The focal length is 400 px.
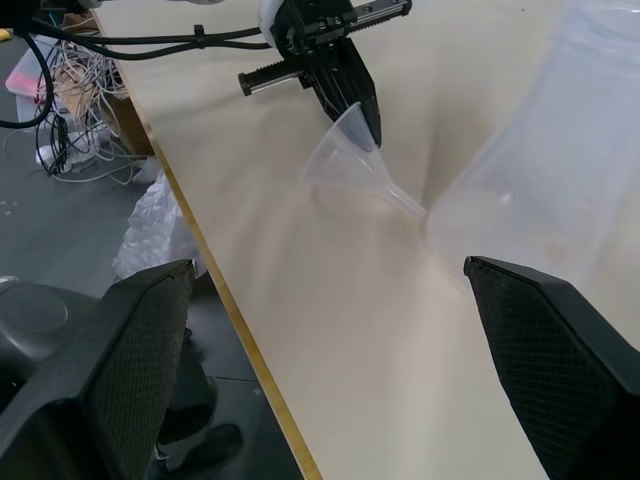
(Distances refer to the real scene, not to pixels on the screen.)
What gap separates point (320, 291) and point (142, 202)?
0.805m

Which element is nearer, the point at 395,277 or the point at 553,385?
the point at 553,385

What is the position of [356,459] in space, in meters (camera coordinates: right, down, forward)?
(0.018, 0.098, 0.173)

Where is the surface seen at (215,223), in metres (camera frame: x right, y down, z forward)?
(-0.065, -0.010, 0.261)

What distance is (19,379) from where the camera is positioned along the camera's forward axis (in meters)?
0.328

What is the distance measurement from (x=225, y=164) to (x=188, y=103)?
0.091m

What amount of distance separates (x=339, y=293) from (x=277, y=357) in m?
0.050

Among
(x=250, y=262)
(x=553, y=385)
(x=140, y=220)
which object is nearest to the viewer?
(x=553, y=385)

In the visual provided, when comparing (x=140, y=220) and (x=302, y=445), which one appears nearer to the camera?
(x=302, y=445)

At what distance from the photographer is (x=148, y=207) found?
3.006 ft

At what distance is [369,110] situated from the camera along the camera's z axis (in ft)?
0.914

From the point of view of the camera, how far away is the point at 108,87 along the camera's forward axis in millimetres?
1061

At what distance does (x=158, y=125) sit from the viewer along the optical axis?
328mm

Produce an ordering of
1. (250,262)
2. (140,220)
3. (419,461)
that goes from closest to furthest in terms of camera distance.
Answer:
(419,461)
(250,262)
(140,220)

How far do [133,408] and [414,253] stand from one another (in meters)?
0.196

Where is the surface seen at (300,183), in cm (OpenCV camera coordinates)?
(-1.0, -3.8, 27.7)

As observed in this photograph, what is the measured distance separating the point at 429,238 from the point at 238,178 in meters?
0.139

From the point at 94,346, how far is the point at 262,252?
185mm

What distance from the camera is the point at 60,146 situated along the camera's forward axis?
1171mm

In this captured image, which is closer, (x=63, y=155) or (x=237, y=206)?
(x=237, y=206)

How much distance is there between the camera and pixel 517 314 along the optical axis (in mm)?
79

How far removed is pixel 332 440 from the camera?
179mm

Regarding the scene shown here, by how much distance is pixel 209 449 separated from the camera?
778 mm
